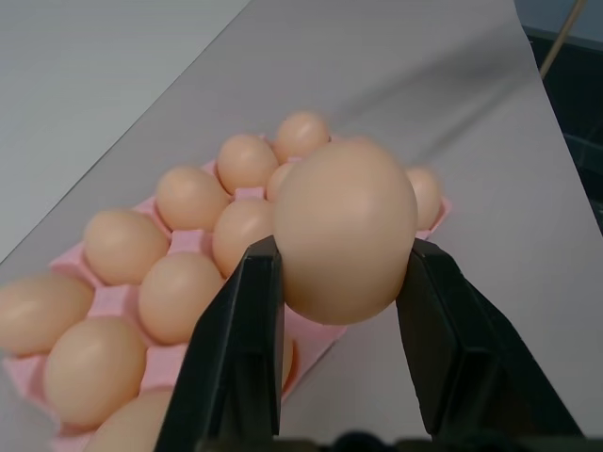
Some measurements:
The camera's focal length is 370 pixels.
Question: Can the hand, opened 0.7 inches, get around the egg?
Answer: No.

